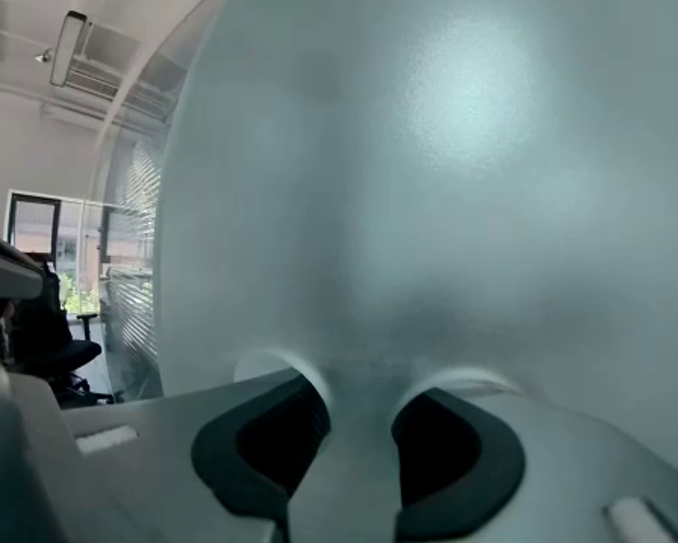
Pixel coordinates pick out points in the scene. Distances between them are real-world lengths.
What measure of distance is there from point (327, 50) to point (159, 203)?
1.572ft

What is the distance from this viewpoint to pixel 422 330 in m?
0.212

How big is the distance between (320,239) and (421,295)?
0.128 m

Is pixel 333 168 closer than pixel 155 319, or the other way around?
pixel 333 168

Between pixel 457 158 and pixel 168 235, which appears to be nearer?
pixel 457 158

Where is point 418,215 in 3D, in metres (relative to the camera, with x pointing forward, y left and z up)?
(0.212, -0.078, 0.055)

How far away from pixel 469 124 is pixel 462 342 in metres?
0.217

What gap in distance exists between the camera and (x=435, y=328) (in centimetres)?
20.7

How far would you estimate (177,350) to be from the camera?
430 millimetres

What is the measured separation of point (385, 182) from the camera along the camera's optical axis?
227 millimetres

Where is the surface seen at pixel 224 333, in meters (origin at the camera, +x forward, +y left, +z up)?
(0.346, 0.182, -0.099)

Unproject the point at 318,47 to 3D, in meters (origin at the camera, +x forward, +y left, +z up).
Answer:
(0.251, 0.039, 0.326)

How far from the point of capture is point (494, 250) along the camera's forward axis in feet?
0.586

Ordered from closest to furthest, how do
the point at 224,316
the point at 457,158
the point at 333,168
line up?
the point at 457,158 → the point at 333,168 → the point at 224,316

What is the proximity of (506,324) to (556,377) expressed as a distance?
2.97 inches

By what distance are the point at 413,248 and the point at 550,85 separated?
0.232 m

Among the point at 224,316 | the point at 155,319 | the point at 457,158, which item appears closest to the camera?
the point at 457,158

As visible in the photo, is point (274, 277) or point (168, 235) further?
point (168, 235)

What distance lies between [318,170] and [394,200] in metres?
0.100

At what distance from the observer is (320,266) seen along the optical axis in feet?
0.860

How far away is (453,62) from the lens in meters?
0.179

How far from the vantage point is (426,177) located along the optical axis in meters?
0.206

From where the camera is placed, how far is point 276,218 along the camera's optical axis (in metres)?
0.286
